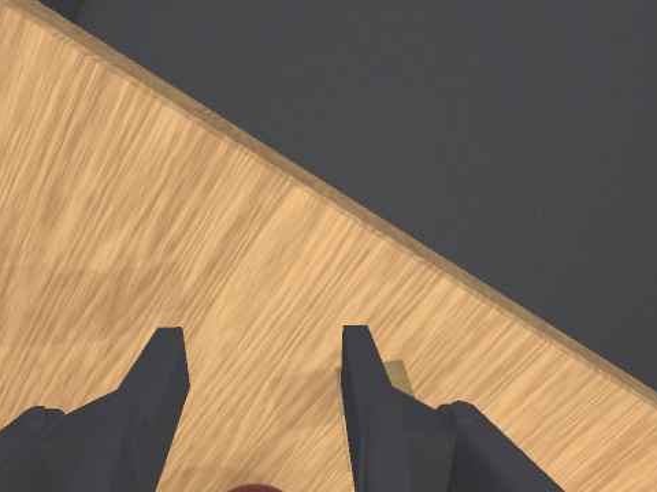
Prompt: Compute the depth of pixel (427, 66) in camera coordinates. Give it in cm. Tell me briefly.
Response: From the lens, pixel (427, 66) is about 91.8 centimeters away.

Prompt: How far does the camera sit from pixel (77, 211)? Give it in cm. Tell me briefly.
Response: Pixel (77, 211) is at a depth of 17.0 centimeters.

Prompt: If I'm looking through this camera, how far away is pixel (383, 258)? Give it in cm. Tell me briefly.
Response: The distance from the camera to pixel (383, 258) is 18.5 centimeters.

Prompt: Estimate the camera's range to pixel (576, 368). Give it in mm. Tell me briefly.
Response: Along the camera's viewing axis, pixel (576, 368) is 210 millimeters out.

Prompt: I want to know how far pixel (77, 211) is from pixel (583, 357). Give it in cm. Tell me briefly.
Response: The actual distance between pixel (77, 211) and pixel (583, 357) is close to 22.9 centimeters.

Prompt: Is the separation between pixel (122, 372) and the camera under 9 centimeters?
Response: no

